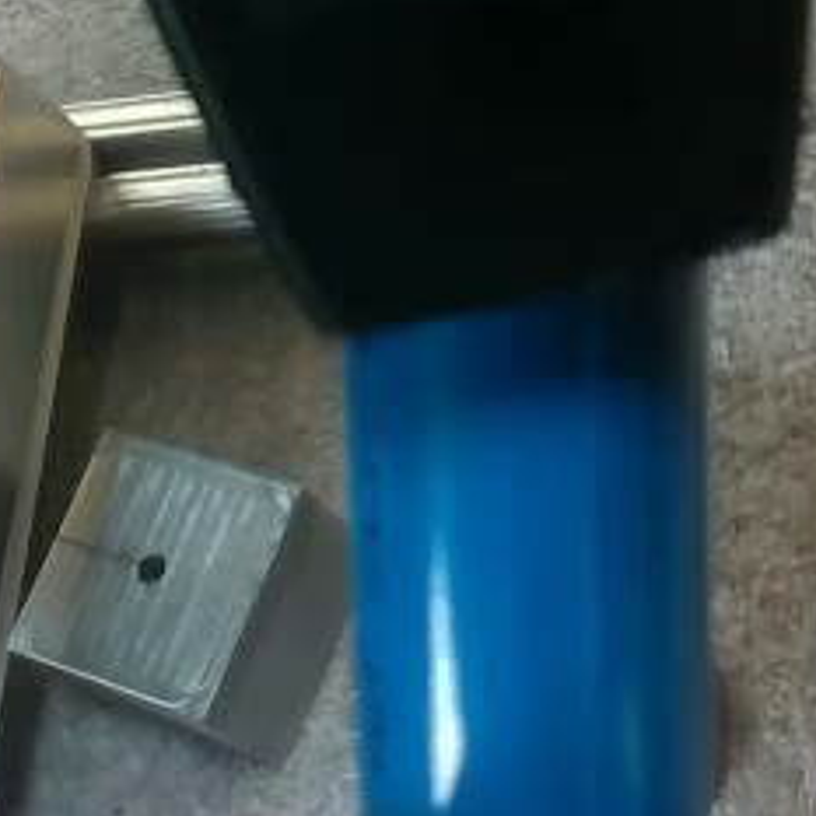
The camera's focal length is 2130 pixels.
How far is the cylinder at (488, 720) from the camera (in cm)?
9.1
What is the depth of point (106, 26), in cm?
41.8
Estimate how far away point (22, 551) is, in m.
0.349
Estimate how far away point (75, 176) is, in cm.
37.0
